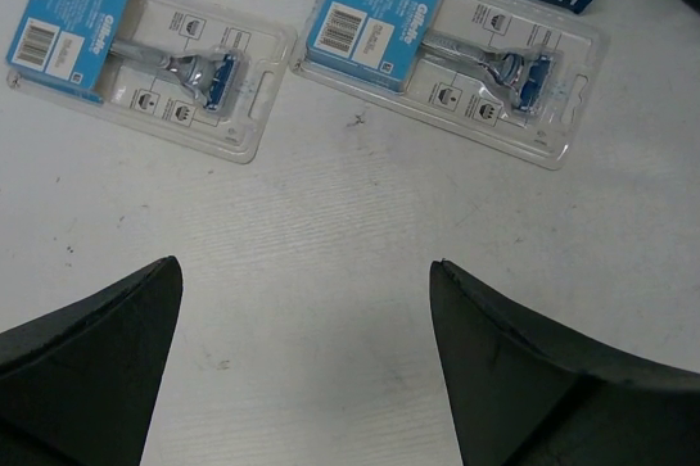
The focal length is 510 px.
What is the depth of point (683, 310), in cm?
31.4
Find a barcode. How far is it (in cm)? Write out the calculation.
Pixel: (39, 36)
Edges: (27, 66), (43, 24)
Apparent size = √((43 - 27)² + (66 - 24)²) = 45 px
Real size ≈ 3.1 cm
Distance from the camera = focal length · real size / apparent size = 510 · 3.1 / 45 = 35.1 cm
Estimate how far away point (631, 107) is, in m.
0.330
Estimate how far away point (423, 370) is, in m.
0.323
